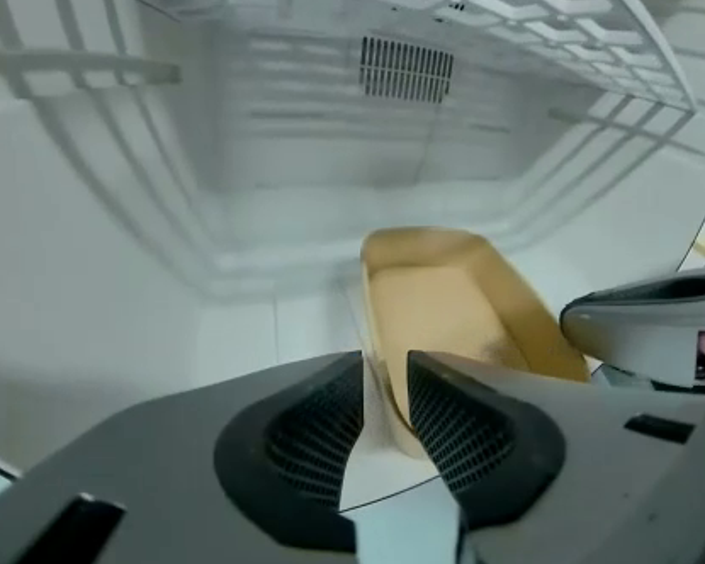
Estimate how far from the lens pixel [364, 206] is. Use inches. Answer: 9.6 in, roughly.
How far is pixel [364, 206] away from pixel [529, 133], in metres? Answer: approx 0.219 m
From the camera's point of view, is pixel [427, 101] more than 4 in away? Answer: yes
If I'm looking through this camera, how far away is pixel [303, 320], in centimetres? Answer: About 20.1 cm from the camera.
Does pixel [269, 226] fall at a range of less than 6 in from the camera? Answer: no
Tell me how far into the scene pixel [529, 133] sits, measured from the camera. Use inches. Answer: That's 8.8 in.
